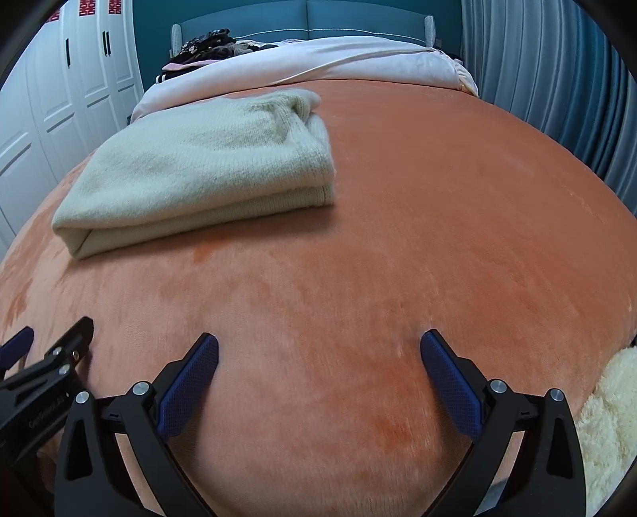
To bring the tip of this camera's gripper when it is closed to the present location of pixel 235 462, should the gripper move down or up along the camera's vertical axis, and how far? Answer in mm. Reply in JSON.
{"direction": "down", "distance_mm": 33}

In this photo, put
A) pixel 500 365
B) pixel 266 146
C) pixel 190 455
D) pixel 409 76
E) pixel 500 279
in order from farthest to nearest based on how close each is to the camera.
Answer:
pixel 409 76 → pixel 266 146 → pixel 500 279 → pixel 500 365 → pixel 190 455

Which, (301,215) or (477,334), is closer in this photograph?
(477,334)

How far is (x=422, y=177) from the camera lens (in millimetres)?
194

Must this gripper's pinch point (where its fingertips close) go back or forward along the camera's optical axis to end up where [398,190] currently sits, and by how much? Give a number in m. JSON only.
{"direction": "forward", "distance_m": 0.048}

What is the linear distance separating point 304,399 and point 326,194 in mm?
118

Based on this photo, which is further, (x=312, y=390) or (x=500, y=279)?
(x=500, y=279)

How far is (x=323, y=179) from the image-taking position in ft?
0.448

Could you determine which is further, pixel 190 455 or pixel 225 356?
pixel 225 356

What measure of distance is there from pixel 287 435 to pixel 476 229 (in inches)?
6.55

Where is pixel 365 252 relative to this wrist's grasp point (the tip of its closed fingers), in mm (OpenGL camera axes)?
(22, 45, -3)

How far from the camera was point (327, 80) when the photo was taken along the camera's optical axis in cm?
75.0

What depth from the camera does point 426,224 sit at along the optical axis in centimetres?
14.9

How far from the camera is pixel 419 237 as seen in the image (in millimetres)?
140

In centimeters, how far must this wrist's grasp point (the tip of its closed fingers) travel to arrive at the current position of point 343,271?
3.7

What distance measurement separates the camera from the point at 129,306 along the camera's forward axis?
10.5 cm

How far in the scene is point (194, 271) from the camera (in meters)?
0.123

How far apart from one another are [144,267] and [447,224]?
19.7cm

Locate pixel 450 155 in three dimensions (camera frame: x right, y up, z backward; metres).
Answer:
(0.149, 0.131, -0.238)

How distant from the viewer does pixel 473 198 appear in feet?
0.571

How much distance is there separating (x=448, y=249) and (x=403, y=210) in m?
0.043

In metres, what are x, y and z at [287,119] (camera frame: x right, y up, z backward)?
(-0.024, 0.102, -0.147)

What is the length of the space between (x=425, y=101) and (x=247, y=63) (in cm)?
64.8

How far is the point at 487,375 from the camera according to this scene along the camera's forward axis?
83 millimetres

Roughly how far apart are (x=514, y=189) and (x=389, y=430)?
0.263 metres

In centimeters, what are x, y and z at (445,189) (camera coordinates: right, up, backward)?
(10.4, 6.6, -18.2)

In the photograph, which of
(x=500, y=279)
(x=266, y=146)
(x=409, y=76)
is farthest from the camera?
(x=409, y=76)
